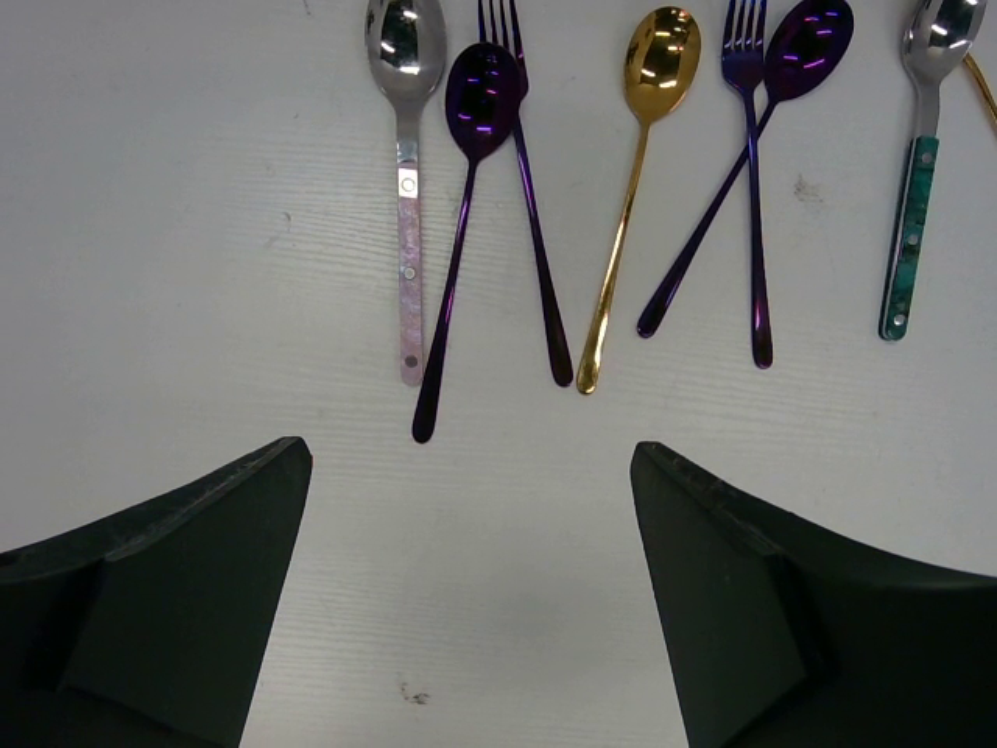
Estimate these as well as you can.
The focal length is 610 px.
Input: Is the slim gold spoon at (655, 80) sitting left or right of the fingertips?
A: left
B: right
Output: B: right
Input: depth of the slim gold spoon at (655, 80)
A: 0.445 meters
B: 0.226 meters
C: 0.317 meters
Output: C: 0.317 meters
